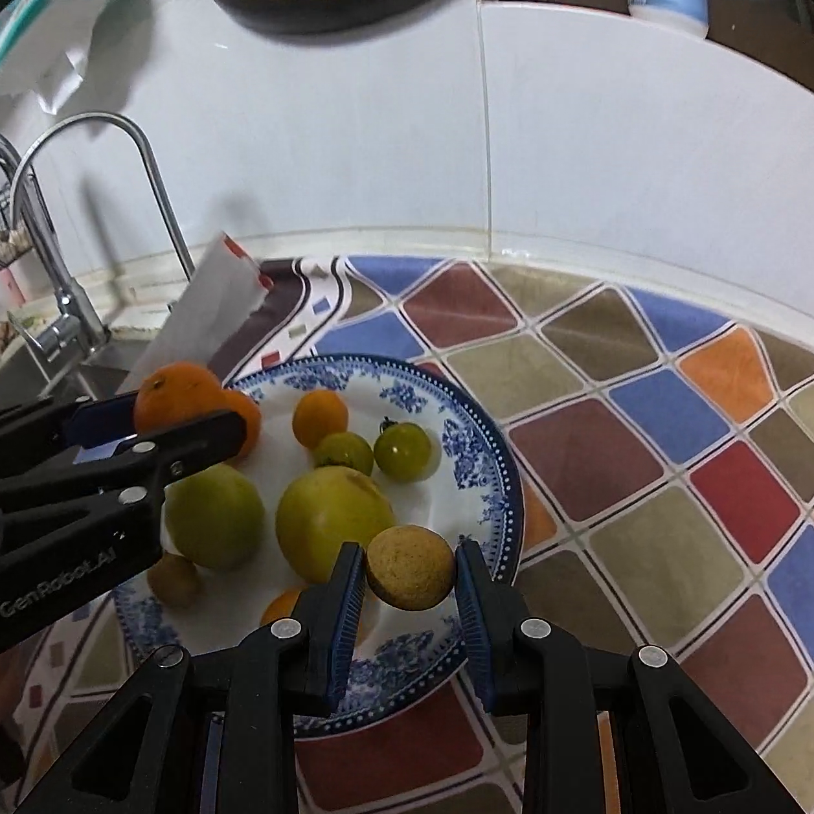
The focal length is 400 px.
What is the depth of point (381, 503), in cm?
15.1
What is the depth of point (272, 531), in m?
0.19
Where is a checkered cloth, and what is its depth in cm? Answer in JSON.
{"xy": [695, 486], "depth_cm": 18.0}
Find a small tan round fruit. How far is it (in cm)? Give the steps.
Pixel: (410, 568)
Opposite edges: (410, 524), (410, 612)
Span in pixels = 612 − 524 = 88 px
Physical span ≈ 2.6 cm
Depth = focal length × physical span / span in pixels = 400 × 2.6 / 88 = 11.8 cm
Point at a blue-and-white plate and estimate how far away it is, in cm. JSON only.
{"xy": [478, 454], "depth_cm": 19.5}
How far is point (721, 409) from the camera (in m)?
0.21
